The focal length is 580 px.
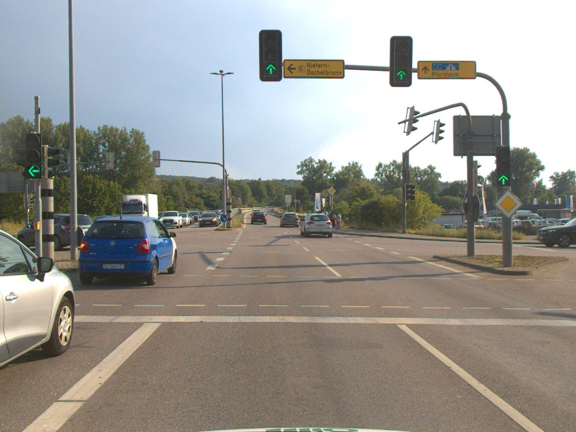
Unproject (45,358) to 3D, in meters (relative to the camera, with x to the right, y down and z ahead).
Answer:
(-2.46, 1.38, 5.87)

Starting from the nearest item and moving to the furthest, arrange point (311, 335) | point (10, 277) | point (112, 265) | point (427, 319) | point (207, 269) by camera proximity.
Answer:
point (10, 277) → point (311, 335) → point (427, 319) → point (112, 265) → point (207, 269)

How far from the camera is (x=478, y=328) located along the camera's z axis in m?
8.05

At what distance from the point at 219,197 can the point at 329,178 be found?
487 inches

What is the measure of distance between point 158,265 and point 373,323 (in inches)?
244

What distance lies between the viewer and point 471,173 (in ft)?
68.9

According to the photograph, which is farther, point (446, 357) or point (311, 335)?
point (311, 335)

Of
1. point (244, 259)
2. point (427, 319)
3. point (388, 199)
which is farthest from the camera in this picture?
point (388, 199)

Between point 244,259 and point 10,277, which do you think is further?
point 244,259

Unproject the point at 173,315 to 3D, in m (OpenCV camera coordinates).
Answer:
(-1.73, 1.43, 8.75)

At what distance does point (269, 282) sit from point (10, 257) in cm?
833

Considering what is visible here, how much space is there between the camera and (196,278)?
46.0 feet

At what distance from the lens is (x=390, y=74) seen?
1644 cm

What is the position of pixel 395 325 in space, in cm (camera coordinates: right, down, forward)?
(150, 146, 813)

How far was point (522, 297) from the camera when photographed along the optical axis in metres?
11.1

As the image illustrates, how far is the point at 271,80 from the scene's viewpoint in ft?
53.1

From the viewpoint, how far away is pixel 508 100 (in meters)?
17.1

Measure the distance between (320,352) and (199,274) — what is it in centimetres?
890

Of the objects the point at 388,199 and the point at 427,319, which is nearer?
the point at 427,319

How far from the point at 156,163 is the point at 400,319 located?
4278 centimetres

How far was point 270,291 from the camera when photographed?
38.0 feet

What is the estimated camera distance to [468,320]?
28.2 feet

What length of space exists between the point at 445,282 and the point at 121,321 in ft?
26.7
